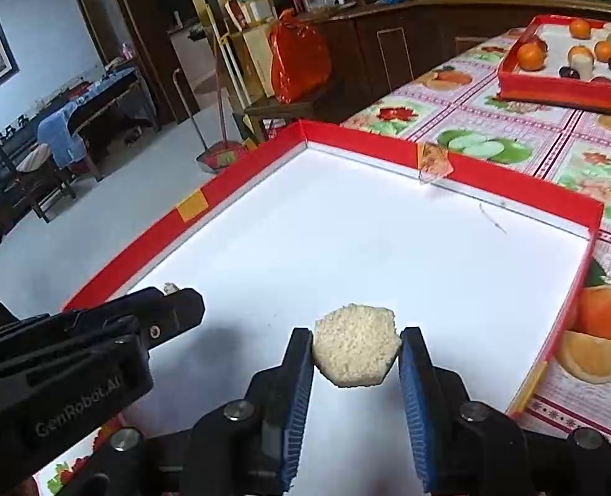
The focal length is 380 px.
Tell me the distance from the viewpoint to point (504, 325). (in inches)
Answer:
6.5
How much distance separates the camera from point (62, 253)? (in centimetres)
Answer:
230.4
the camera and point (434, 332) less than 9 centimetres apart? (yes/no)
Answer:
No
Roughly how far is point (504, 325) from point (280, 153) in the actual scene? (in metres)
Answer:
0.238
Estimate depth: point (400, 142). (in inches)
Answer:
10.4
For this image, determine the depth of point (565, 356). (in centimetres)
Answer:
14.4
